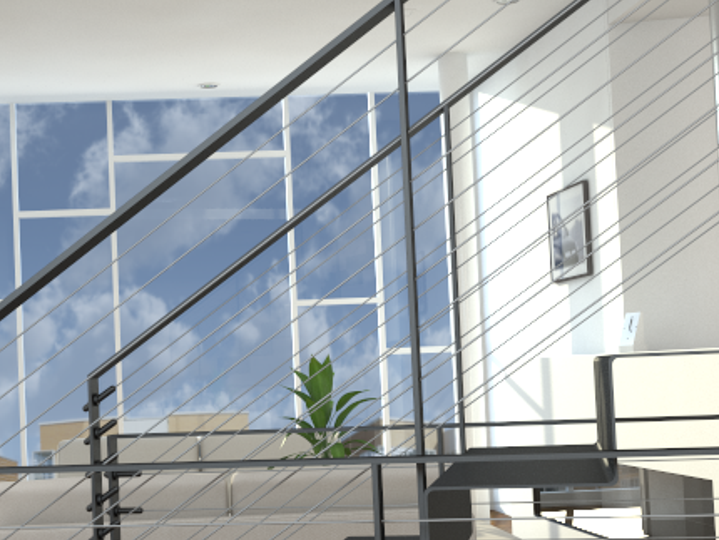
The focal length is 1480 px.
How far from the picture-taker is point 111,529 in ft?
9.63

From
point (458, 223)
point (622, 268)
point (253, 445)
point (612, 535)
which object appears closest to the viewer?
point (612, 535)

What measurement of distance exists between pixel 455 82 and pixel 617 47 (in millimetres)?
1471

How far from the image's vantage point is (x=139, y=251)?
8.33m

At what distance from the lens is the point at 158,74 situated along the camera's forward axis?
7697mm

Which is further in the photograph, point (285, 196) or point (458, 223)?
point (285, 196)

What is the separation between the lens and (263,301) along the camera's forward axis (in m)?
8.42

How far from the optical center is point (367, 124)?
8.58 metres

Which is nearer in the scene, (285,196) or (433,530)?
(433,530)

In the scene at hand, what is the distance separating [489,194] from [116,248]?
2.10m

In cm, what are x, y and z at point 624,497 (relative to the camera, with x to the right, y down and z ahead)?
(93, 80, 533)

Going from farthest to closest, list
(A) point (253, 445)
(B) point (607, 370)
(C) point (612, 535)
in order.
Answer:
(A) point (253, 445) → (C) point (612, 535) → (B) point (607, 370)

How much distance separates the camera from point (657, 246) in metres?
6.16

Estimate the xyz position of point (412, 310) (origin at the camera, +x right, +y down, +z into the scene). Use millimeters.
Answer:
(69, 54, 1992)

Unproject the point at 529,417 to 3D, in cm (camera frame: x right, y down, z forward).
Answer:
(72, 63, 646)

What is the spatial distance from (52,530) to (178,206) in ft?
15.5

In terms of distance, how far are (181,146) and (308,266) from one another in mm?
999

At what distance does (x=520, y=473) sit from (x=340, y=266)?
20.9 feet

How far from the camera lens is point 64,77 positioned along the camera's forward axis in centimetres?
764

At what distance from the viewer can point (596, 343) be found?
6527 millimetres

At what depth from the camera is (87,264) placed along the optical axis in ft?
27.2

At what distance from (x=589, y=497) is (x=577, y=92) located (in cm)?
190

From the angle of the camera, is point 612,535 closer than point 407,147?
No
